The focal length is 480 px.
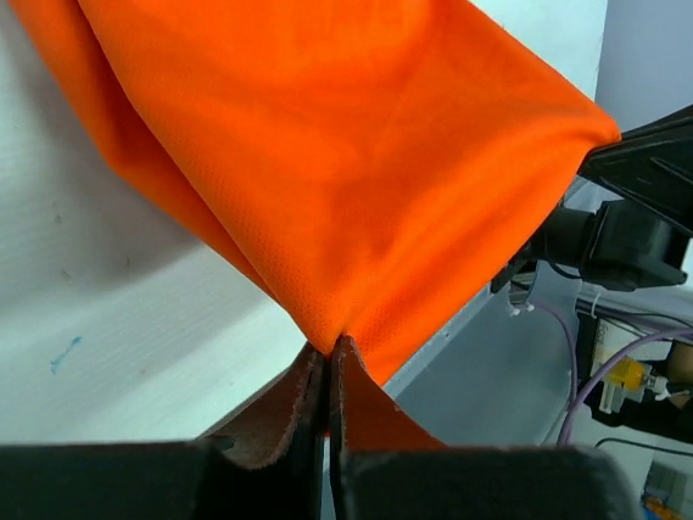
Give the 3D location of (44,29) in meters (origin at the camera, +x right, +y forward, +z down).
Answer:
(-0.095, 0.151, -0.073)

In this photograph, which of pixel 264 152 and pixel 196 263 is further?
pixel 196 263

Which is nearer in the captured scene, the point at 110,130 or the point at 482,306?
the point at 110,130

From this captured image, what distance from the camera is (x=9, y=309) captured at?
17.0 cm

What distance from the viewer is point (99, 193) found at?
183 millimetres

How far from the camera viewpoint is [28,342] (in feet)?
0.582

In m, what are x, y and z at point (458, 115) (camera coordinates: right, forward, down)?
(0.051, 0.215, -0.066)

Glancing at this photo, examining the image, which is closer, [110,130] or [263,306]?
[110,130]

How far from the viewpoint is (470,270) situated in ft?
0.610

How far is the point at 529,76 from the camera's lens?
0.238 m

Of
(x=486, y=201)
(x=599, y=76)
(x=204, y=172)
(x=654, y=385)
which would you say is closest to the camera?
(x=204, y=172)

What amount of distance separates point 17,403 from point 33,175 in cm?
8.6

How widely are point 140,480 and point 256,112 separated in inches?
6.36

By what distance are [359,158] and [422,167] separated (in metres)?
0.025

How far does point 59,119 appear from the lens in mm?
167

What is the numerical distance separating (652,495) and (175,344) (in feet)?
10.207

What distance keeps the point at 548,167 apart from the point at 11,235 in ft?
0.730

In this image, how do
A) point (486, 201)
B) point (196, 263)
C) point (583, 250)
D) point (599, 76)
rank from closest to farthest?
point (486, 201)
point (196, 263)
point (583, 250)
point (599, 76)

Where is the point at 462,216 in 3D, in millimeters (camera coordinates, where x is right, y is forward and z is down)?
(46, 187, -17)

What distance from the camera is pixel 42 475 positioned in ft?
0.107

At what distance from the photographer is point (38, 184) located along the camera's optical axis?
0.167m

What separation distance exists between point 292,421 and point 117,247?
0.144 m

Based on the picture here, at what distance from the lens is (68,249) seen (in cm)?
18.0
